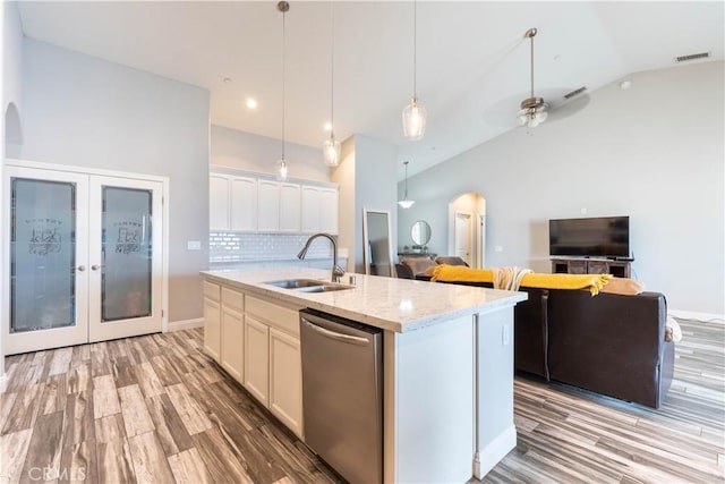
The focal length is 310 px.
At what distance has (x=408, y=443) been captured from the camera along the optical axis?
4.21 ft

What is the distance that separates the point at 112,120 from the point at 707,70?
28.2 feet

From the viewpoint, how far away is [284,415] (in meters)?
1.88

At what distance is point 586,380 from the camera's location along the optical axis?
2.39 metres

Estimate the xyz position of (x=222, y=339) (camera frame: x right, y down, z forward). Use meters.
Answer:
(-1.23, 0.86, 2.71)

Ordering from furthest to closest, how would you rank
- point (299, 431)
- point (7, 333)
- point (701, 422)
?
point (7, 333), point (701, 422), point (299, 431)

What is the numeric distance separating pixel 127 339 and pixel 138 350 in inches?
22.7

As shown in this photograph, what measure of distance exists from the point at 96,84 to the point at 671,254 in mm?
8647

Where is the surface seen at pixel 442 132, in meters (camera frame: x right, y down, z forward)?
(1.67, -2.29, 6.41)

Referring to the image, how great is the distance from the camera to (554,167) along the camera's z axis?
632cm

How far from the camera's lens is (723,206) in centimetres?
469

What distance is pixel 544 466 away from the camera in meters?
1.67

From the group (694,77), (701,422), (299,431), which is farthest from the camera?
(694,77)

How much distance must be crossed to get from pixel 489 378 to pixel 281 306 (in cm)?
126

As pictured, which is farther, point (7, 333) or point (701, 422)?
point (7, 333)

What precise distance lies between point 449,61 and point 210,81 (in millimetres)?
3319

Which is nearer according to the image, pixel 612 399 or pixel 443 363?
pixel 443 363

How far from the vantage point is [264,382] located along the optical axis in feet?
6.79

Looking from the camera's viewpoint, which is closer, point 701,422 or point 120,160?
point 701,422

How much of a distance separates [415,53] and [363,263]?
11.8 ft

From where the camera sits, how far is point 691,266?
496 centimetres

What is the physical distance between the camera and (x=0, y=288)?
236 cm

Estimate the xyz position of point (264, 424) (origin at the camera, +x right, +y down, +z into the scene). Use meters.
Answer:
(-0.65, 1.20, 2.02)
